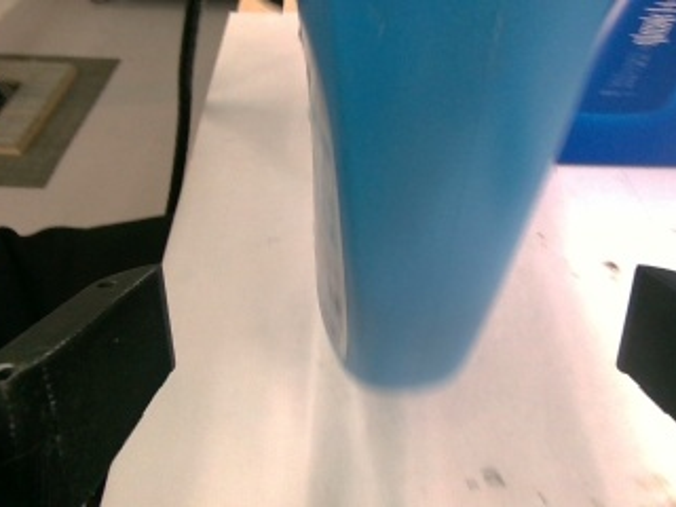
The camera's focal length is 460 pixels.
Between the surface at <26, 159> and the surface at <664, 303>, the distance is 1551 millimeters.
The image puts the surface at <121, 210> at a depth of 1184 millimeters.
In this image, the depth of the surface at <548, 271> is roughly 258 millimeters.
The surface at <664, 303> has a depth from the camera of 82 millimeters.
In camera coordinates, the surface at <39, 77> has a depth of 1525 millimeters.
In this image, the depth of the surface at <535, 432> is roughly 204 millimeters.
